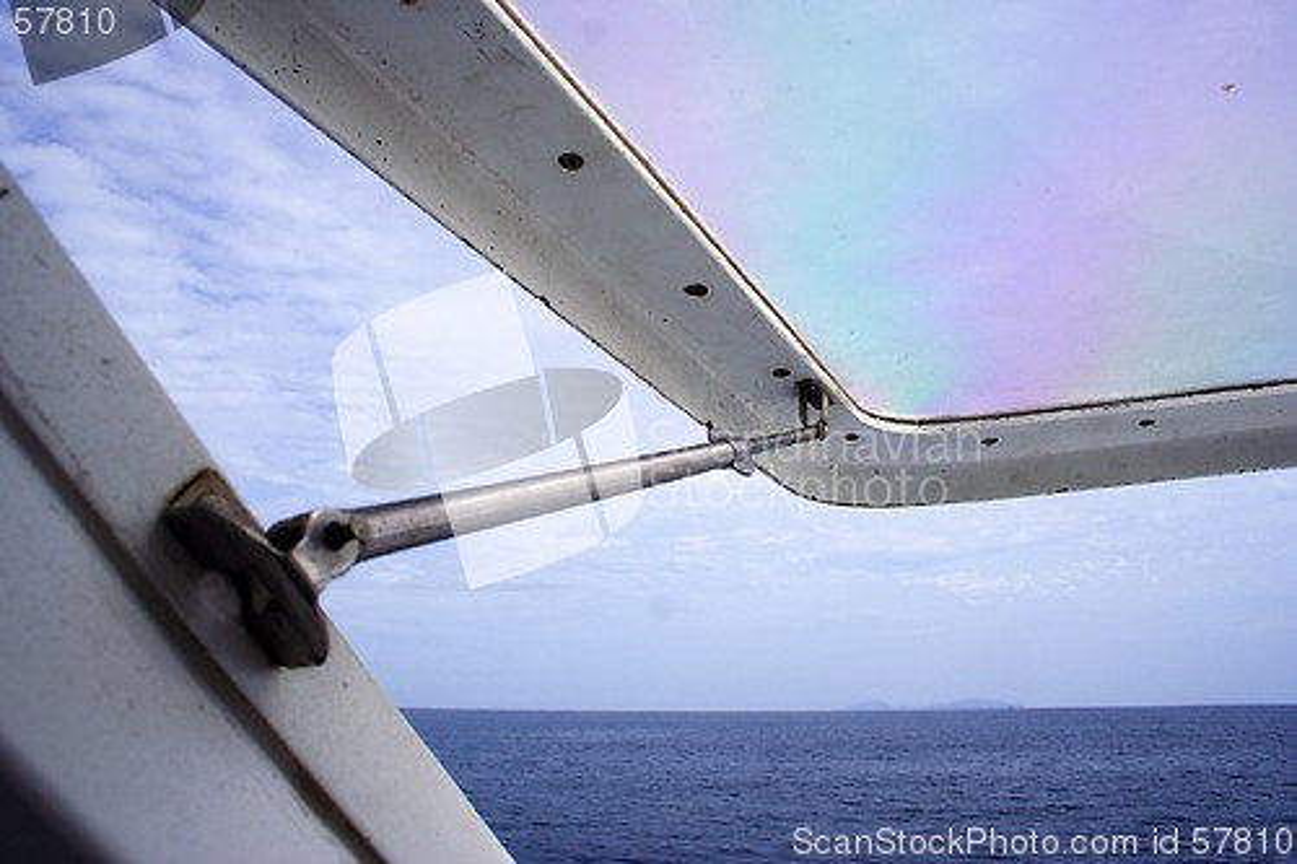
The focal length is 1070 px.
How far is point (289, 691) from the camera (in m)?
0.490
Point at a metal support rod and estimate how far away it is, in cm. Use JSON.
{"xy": [400, 525], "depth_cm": 51.0}
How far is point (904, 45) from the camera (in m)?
0.761
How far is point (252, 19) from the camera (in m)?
0.627
